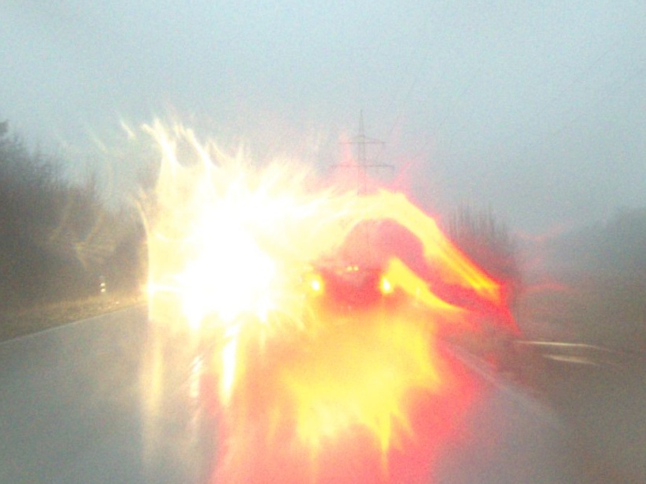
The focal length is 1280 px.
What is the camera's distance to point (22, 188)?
145 ft

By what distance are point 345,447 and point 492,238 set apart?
942 inches

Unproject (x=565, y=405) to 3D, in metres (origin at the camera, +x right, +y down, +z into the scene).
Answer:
(2.61, 1.68, 13.69)

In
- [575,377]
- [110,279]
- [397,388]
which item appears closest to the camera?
[575,377]

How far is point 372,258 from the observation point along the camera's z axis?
20.1m

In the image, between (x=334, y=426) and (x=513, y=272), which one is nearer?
(x=334, y=426)

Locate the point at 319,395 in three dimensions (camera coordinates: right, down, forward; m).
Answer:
(-0.06, 2.29, 19.94)

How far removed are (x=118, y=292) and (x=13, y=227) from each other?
690 cm

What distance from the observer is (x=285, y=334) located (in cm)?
1999

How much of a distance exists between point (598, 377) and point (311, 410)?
261 inches

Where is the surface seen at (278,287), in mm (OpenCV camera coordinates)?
(-1640, 1624, 47914)

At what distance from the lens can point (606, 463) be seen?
385 inches

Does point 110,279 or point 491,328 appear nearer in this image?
point 491,328

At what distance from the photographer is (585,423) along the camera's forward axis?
1223cm

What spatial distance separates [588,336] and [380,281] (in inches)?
171

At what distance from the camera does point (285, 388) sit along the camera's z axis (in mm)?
19947

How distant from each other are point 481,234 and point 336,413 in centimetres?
2372

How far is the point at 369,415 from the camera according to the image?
65.1 ft

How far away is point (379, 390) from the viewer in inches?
784

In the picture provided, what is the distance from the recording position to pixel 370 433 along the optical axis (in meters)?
19.9

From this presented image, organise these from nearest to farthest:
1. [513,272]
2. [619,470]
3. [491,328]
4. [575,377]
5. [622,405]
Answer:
[619,470] → [622,405] → [575,377] → [491,328] → [513,272]

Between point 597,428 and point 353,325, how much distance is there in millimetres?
8507

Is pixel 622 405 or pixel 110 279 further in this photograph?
pixel 110 279
